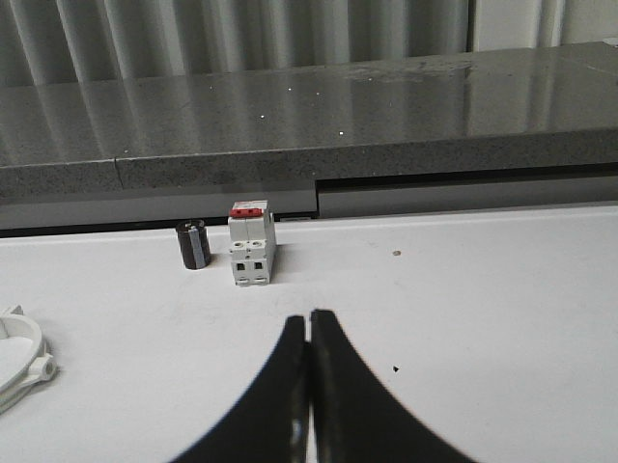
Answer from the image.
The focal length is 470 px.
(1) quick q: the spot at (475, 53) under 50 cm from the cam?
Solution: No.
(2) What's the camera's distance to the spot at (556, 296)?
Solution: Around 41.5 cm.
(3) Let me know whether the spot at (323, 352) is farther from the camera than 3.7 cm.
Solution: Yes.
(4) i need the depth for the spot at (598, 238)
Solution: Around 49.3 cm.
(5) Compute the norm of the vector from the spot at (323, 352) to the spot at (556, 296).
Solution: Around 38.9 cm.
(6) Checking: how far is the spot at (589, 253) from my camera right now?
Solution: Around 47.1 cm.
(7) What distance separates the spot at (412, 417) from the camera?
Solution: Around 7.0 cm.
